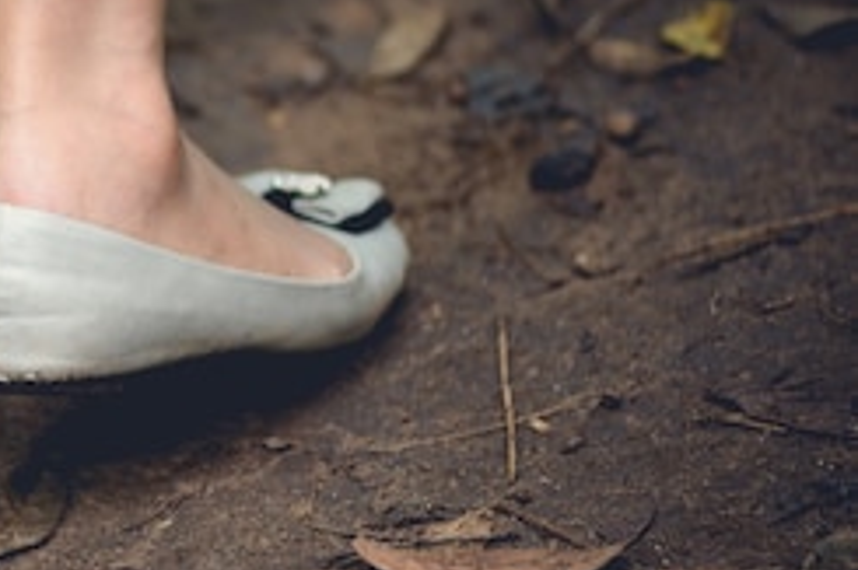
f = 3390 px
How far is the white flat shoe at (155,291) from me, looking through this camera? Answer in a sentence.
The range from the camera to the white flat shoe at (155,291) is 1.31 m.
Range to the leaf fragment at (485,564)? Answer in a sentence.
Seen from the camera, the leaf fragment at (485,564) lies at a depth of 1.30 m.
